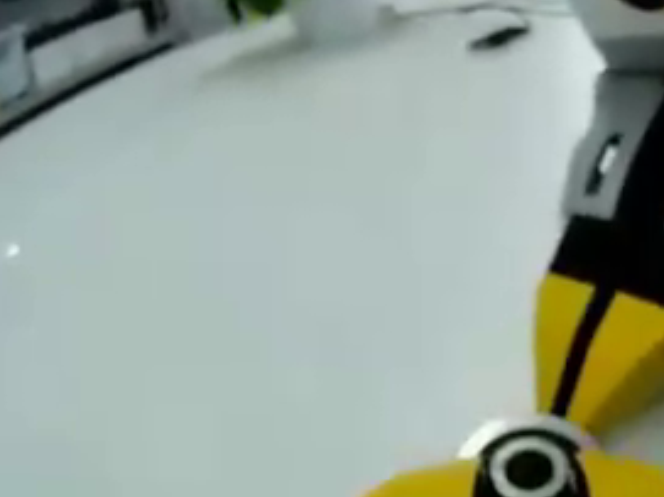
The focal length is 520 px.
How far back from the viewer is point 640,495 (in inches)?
3.08

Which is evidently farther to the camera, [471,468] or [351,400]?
[351,400]

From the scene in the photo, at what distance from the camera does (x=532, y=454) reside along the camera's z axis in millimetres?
118

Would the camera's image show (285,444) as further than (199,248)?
No

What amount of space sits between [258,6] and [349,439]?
69.1cm

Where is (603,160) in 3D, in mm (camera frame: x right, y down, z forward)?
(91, -30, 157)

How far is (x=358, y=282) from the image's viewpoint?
0.234 m

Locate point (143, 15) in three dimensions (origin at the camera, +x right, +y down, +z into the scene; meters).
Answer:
(-1.086, -1.146, 2.447)

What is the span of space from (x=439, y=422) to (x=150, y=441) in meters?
0.110

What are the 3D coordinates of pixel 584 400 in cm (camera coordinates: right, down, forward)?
(6.5, 4.3, 12.5)

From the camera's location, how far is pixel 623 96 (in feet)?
0.510

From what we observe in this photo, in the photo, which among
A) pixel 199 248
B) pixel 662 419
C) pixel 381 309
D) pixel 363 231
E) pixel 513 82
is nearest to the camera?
pixel 662 419

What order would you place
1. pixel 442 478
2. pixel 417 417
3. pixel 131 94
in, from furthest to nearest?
pixel 131 94 > pixel 417 417 > pixel 442 478

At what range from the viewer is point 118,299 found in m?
0.274

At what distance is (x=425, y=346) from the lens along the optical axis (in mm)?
191

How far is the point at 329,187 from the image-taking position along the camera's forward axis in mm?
324

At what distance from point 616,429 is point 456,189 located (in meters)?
0.175

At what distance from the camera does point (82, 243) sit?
1.143ft

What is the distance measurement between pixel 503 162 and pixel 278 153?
175mm

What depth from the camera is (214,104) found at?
58.1cm

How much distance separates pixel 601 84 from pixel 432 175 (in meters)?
0.147

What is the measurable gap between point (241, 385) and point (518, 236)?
142 millimetres

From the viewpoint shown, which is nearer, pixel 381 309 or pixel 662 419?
pixel 662 419
